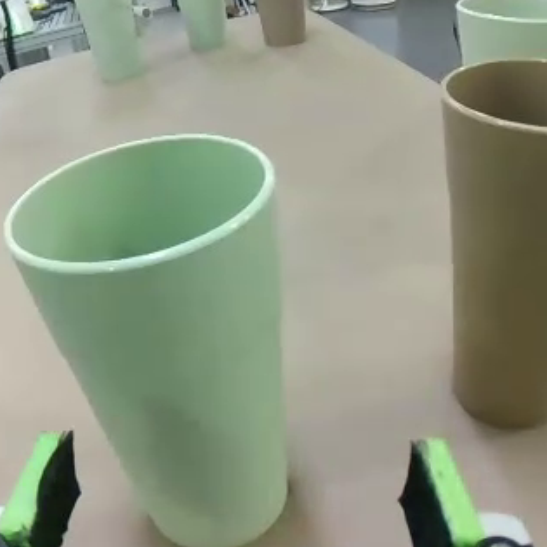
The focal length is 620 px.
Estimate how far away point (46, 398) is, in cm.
35.9
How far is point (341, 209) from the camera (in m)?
0.482
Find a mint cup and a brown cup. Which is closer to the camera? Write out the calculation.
Mint cup: at (157, 330), depth ≈ 17.5 cm
Brown cup: at (539, 256), depth ≈ 21.4 cm
Comparison: 17.5 < 21.4
Closer: mint cup
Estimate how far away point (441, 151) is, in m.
0.537
